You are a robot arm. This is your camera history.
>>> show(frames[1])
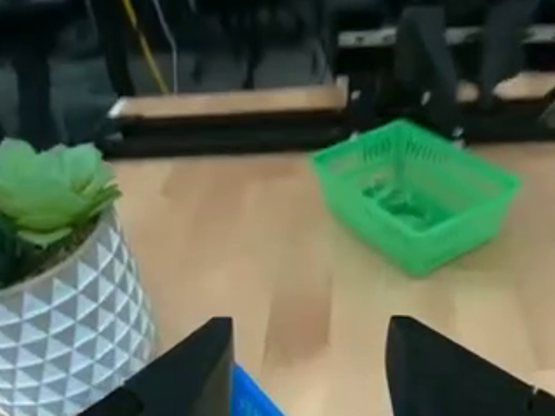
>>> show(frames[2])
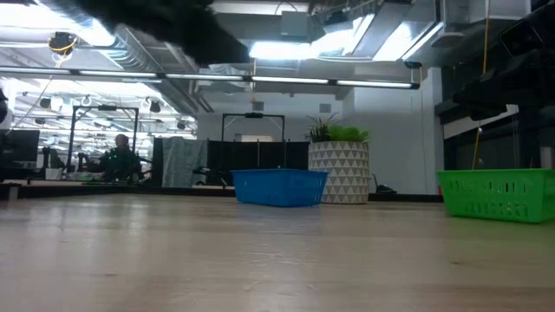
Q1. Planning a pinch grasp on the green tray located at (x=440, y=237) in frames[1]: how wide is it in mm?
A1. 166 millimeters

